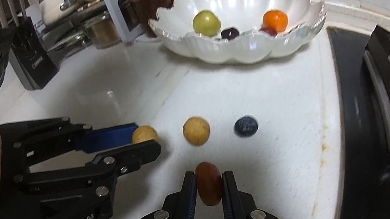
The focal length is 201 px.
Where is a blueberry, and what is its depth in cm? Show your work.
Position in the image: (246, 125)
Edge pixels: (234, 126), (258, 126)
Size in pixels = 258 - 234 = 24 px
True size ≈ 2.3 cm
Distance from the camera = focal length · true size / size in pixels = 201 · 2.3 / 24 = 19.3 cm
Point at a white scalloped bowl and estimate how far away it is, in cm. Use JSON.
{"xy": [238, 52], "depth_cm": 21.5}
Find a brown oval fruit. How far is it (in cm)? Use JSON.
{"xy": [209, 188], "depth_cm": 11.1}
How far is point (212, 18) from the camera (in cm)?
29.5
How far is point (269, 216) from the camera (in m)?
0.075
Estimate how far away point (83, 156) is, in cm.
21.3
